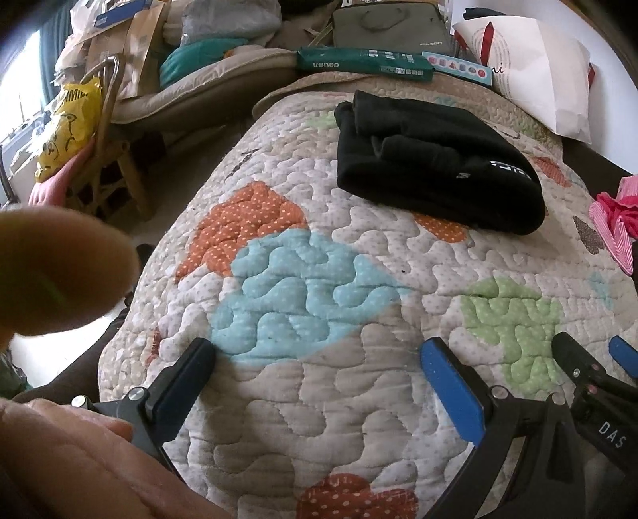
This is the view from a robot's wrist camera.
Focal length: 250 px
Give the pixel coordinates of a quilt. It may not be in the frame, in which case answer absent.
(358, 420)
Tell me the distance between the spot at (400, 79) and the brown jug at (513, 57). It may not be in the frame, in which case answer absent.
absent
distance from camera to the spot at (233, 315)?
About 11.5 cm
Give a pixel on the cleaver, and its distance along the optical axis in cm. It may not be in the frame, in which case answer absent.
absent
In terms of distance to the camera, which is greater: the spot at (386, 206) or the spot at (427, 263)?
The spot at (386, 206)
